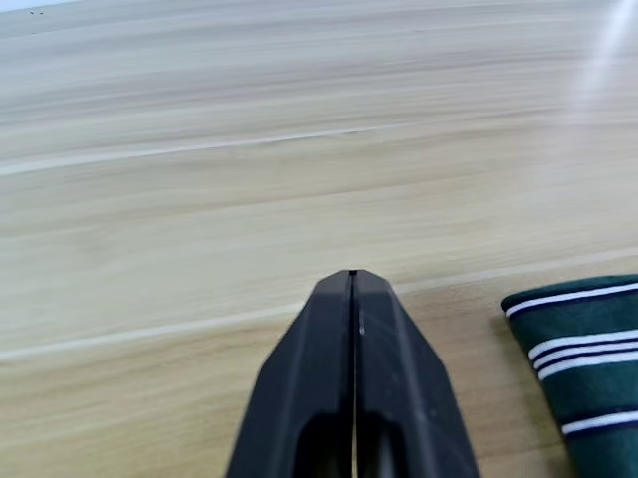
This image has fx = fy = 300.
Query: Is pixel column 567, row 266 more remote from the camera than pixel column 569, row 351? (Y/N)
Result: Y
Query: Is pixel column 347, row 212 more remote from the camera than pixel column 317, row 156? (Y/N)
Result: N
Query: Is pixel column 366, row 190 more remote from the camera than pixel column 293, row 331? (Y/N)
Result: Y
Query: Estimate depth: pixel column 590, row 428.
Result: 3.2 inches
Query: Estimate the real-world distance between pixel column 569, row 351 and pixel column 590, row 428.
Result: 0.9 inches
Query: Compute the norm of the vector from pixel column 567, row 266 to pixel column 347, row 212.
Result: 3.8 inches
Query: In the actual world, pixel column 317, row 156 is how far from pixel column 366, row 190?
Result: 1.5 inches
